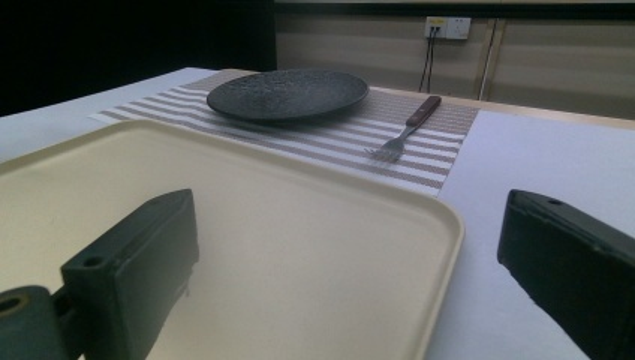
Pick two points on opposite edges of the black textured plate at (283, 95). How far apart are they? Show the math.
True size ~ 20.0 cm
Edges: (207, 102), (367, 88)
Apparent size = sqrt((367 - 207)**2 + (102 - 88)**2) = 161 px
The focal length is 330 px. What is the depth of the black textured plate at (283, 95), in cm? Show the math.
Distance from the camera = focal length * true size / apparent size = 330 * 20.0 / 161 = 41.0 cm
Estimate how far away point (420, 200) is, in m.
0.226
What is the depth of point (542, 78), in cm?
127.9
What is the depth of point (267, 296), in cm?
17.2
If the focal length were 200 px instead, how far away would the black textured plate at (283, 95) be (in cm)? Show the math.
Distance from the camera = focal length * true size / apparent size = 200 * 20.0 / 161 = 24.8 cm
